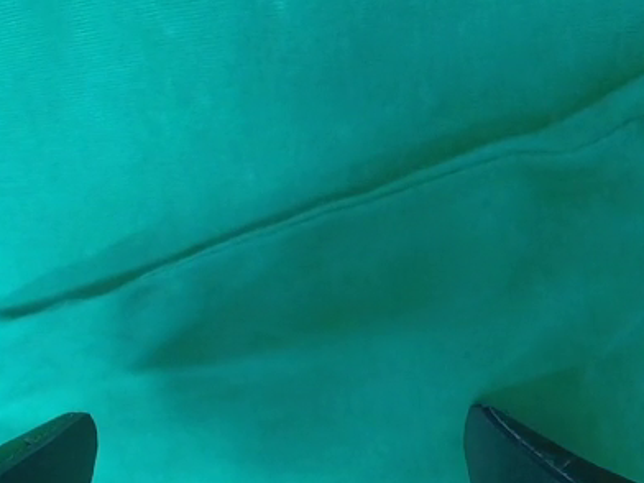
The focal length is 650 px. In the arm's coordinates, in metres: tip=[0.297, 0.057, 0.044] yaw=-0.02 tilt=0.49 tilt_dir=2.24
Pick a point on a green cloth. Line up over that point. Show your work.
Green cloth: pixel (266, 204)
Spot straight below the gripper: (299, 388)
Offset right in the image ≈ -0.006 m
Offset up in the image ≈ 0.047 m
Image right, in the arm's axes = (cos(yaw), sin(yaw)) = (cos(-0.02), sin(-0.02)) = (1.000, -0.020)
Image up, in the arm's axes = (-sin(yaw), cos(yaw)) = (0.020, 1.000)
Move = offset right × image right + offset up × image up = -0.006 × (1.000, -0.020) + 0.047 × (0.020, 1.000) = (-0.005, 0.047) m
New position = tip + move = (0.297, 0.057) + (-0.005, 0.047) = (0.292, 0.104) m
Distance to move = √((-0.005)² + 0.047²) = 0.047 m
Lined up already (within 0.02 m)? 0.047 ≥ 0.02, so no
